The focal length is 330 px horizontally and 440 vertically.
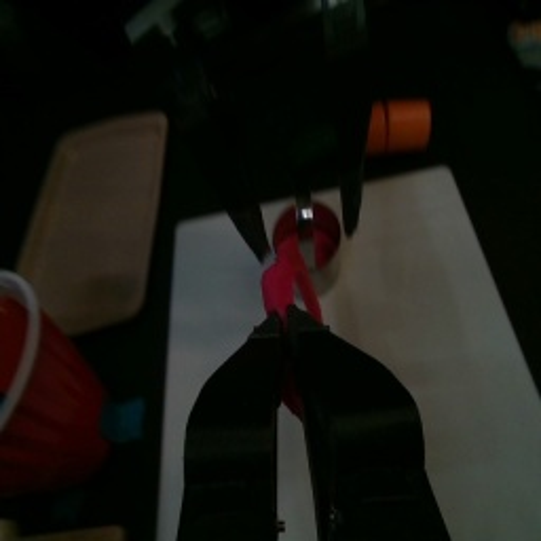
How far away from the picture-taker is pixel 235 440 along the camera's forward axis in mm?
71

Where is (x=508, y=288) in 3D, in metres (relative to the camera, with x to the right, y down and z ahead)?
(0.159, 0.008, 0.219)

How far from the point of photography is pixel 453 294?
21.9 centimetres

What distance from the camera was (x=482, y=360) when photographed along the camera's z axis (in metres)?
0.203

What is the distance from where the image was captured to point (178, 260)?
24.9cm

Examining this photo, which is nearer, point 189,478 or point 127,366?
point 189,478

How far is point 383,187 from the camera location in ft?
0.826

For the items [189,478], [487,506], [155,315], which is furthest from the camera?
[155,315]

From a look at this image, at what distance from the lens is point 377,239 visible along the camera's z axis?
23.7 cm

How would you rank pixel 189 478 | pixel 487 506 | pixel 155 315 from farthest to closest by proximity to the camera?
pixel 155 315, pixel 487 506, pixel 189 478

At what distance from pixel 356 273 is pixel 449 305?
0.062 metres

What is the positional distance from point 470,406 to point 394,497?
0.161 meters

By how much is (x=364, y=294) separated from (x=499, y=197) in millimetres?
118

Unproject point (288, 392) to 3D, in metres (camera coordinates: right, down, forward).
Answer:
(0.007, 0.034, 0.124)

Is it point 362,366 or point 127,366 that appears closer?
point 362,366

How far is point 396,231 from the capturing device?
0.780ft

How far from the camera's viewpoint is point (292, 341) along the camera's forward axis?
118 millimetres

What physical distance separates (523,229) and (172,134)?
0.288 meters

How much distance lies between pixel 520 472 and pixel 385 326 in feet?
0.302

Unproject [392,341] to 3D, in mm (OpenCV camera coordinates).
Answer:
(79, 34, 213)

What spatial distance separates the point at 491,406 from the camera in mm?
194

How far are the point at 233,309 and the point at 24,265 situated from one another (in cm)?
18.0

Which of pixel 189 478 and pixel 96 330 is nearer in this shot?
pixel 189 478
